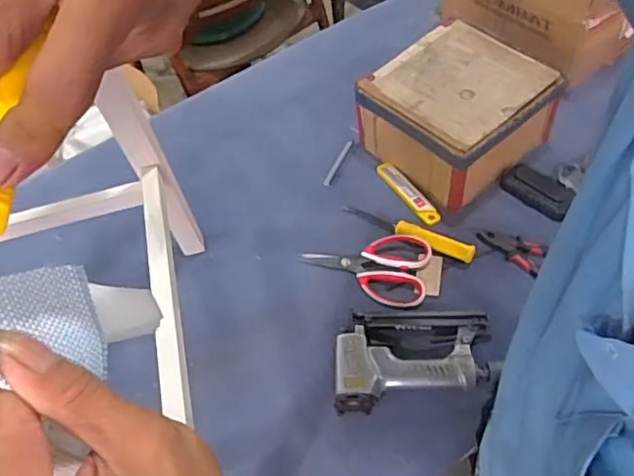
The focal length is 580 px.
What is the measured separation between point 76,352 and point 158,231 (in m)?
0.426

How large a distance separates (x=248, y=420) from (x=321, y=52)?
0.740 metres

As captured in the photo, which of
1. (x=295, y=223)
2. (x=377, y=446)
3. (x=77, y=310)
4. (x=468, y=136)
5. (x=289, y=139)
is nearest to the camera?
(x=77, y=310)

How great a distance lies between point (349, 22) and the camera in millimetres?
1187

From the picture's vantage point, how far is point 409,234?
2.752ft

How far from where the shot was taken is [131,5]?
0.638ft

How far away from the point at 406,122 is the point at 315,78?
0.343 meters

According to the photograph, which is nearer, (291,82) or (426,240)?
(426,240)

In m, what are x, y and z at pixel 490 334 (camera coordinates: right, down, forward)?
(0.224, 0.125, 0.748)

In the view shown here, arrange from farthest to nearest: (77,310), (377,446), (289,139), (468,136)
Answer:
(289,139) > (468,136) > (377,446) > (77,310)

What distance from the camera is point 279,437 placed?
2.321 ft

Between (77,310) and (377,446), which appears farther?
(377,446)

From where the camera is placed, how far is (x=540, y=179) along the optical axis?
0.873m

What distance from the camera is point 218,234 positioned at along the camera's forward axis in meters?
0.884

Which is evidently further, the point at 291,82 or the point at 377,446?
the point at 291,82

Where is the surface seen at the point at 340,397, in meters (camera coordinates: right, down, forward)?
(0.029, 0.191, 0.691)

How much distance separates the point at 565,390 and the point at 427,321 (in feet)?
1.350

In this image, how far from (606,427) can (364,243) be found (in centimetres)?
59.4

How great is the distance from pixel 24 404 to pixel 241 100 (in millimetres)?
899

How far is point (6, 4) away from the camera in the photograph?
19.1cm

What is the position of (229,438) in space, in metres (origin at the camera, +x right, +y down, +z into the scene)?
(-0.107, 0.246, 0.708)

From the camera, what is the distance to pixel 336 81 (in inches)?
43.69

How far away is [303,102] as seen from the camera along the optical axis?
1.068 m
